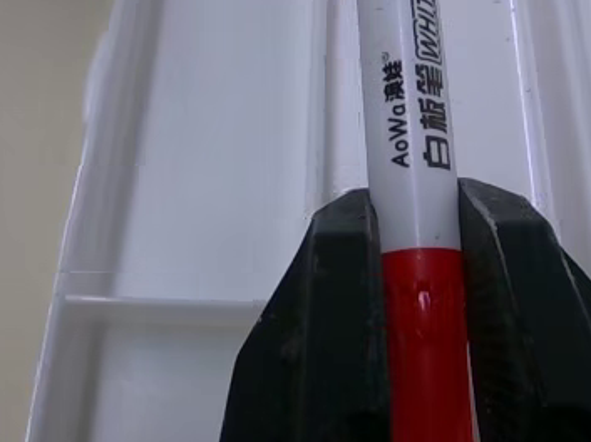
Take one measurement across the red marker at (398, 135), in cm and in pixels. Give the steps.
Physical size ≈ 1.2 cm
Opposite edges: (365, 139), (450, 131)
Apparent size = sqrt((450 - 365)^2 + (139 - 131)^2) = 85 px
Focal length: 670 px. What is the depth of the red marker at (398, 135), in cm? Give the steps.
Distance = focal length * physical size / apparent size = 670 * 1.2 / 85 = 9.5 cm
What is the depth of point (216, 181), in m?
0.130
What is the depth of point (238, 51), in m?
0.142
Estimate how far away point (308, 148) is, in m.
0.136
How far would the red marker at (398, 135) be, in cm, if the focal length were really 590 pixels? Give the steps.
Distance = focal length * physical size / apparent size = 590 * 1.2 / 85 = 8.3 cm
